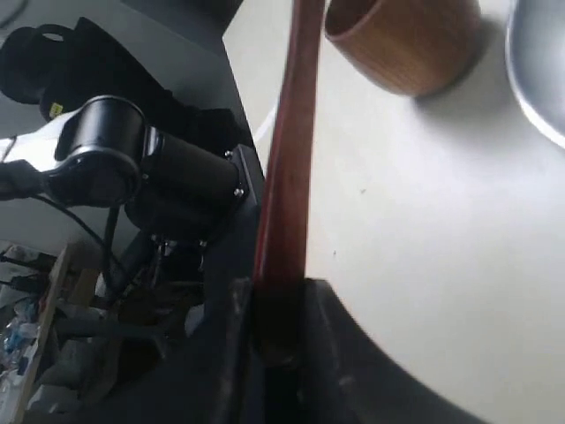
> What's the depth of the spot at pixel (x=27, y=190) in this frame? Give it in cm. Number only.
39.9
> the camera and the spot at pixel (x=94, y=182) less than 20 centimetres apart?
No
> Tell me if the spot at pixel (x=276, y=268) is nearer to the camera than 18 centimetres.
Yes
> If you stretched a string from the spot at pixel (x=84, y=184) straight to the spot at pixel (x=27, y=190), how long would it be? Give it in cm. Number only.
6.9
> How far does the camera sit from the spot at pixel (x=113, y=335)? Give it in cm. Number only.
198.2
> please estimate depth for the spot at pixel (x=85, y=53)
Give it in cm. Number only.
112.4
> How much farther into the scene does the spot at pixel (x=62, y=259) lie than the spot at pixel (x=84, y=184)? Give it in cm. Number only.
169.1
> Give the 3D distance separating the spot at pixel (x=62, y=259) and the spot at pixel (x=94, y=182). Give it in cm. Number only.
192.7
